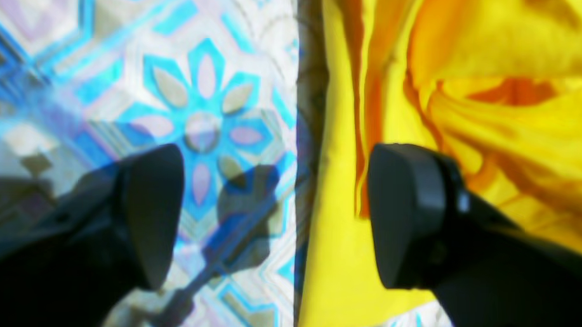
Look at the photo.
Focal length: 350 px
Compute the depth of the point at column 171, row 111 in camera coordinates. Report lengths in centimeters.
13.7 cm

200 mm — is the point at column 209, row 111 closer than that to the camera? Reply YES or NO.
YES

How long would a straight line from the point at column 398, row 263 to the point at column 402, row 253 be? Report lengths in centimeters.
0.4 cm

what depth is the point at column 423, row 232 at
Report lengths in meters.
0.077 m

